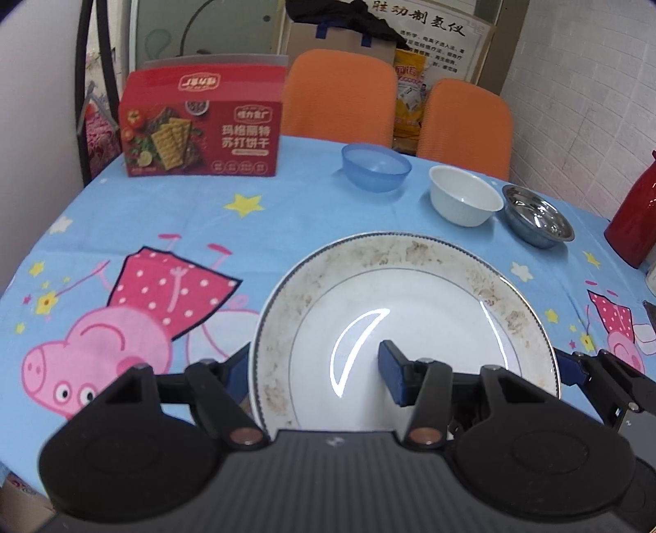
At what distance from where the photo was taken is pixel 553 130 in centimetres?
83.2

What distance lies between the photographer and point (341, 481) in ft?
0.156

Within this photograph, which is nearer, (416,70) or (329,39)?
(329,39)

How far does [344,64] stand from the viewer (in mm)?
771

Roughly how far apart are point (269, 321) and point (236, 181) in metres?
0.301

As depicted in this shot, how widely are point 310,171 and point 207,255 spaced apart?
0.214 metres

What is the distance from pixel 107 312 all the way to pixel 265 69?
13.09 inches

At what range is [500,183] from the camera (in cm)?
55.2

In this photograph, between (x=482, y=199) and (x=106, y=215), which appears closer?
(x=106, y=215)

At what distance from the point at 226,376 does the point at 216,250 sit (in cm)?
20.4

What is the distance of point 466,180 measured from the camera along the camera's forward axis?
42.6cm

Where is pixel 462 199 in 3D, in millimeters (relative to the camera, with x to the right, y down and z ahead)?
(189, -113, 433)

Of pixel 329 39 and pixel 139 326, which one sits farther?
pixel 329 39

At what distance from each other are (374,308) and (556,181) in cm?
105.8

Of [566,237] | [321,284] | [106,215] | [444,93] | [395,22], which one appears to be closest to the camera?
[321,284]

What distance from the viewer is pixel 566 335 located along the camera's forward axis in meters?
0.284

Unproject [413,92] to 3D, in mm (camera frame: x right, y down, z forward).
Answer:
(316, -771, 1113)

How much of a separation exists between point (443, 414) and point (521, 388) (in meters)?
0.033

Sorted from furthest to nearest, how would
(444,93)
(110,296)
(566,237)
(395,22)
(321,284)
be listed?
(395,22), (444,93), (566,237), (110,296), (321,284)

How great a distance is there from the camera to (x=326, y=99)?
0.822m

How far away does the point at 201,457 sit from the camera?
0.050m

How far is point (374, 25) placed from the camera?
865 mm

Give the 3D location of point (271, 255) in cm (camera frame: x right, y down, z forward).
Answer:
(-6.6, -1.7, 29.2)
